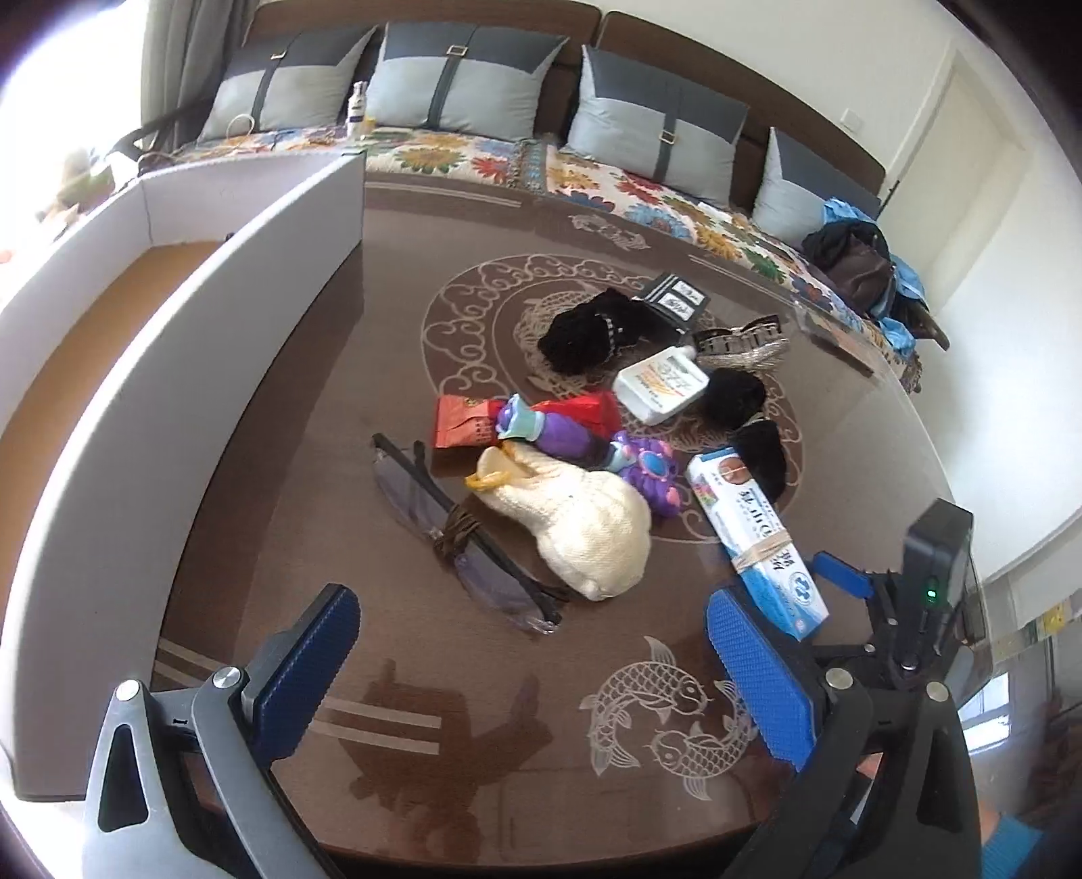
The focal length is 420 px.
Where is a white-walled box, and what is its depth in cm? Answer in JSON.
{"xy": [202, 324], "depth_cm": 15.4}
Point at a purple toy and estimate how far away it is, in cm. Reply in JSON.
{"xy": [608, 456], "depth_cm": 23.9}
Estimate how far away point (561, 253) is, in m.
0.422
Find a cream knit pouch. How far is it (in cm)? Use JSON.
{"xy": [587, 520], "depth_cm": 19.3}
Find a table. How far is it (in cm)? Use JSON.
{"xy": [473, 777], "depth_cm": 15.4}
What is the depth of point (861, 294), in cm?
92.5
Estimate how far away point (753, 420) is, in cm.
28.5
